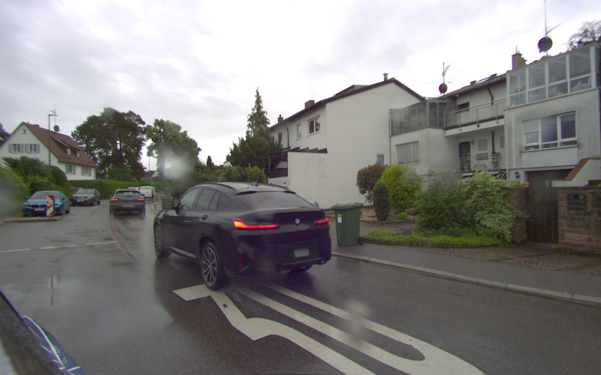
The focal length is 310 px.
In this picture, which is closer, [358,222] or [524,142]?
[358,222]

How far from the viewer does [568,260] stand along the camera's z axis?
23.4 ft

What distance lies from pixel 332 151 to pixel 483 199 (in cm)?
1415

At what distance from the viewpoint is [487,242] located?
782 cm

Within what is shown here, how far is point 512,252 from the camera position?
7956 millimetres

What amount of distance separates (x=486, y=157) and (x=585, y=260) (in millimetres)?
15882

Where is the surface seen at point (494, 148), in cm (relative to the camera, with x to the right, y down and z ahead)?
(1297, -244, 2044)

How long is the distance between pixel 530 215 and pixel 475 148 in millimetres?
15184

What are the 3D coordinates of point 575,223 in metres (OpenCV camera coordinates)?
(6.30, 0.81, 7.03)

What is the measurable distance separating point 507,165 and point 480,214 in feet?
46.2

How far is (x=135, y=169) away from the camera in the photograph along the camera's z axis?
244 ft

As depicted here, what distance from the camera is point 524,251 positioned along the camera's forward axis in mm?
7951

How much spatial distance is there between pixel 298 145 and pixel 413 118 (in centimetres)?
980

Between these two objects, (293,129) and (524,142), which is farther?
(293,129)

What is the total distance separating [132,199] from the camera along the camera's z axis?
58.3 feet

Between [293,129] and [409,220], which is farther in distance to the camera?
[293,129]

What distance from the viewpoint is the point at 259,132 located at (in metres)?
27.4

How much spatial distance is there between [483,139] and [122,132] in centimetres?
7669

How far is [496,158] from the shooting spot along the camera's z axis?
20.1 m

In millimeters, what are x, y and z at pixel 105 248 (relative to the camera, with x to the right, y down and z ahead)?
(-4989, 1593, 8208)

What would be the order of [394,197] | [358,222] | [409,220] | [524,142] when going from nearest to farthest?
[358,222]
[409,220]
[394,197]
[524,142]

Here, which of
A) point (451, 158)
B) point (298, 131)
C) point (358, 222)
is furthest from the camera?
point (298, 131)

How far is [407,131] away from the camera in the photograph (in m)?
25.3
